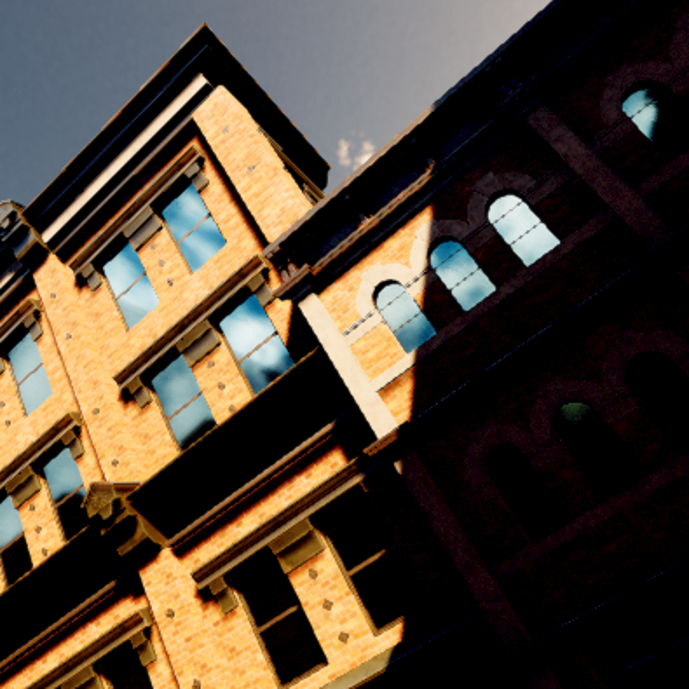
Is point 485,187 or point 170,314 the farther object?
point 170,314

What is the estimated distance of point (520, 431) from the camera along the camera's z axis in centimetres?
690

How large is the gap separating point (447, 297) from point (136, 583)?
7276 millimetres

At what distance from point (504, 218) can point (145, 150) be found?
7.72 m

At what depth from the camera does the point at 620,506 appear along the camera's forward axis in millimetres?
6236

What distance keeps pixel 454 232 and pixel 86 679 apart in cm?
969

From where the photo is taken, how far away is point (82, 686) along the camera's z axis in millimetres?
9528

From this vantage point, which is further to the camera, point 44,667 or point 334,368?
point 44,667

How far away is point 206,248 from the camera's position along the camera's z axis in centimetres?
1074

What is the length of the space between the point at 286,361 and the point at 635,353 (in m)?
5.23

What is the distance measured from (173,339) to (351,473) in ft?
14.2

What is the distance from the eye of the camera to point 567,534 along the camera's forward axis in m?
6.38

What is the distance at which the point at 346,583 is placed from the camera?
8.13 metres

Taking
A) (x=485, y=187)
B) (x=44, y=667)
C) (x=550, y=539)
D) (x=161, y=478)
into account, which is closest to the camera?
(x=550, y=539)

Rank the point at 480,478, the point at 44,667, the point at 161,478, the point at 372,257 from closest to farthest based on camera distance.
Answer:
the point at 480,478 < the point at 372,257 < the point at 161,478 < the point at 44,667

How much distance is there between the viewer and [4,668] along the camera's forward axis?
1042cm

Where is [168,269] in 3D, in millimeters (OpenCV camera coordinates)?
(-3460, -1466, 10883)

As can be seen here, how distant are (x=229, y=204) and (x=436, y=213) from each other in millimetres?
4395

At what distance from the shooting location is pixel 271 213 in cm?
980

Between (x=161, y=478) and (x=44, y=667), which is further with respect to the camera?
(x=44, y=667)

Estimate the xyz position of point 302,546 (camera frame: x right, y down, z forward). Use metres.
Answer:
(-0.65, 3.09, 8.41)

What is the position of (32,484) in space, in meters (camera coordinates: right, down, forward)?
(-6.30, 2.81, 10.97)

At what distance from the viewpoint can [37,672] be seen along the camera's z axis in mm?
10107
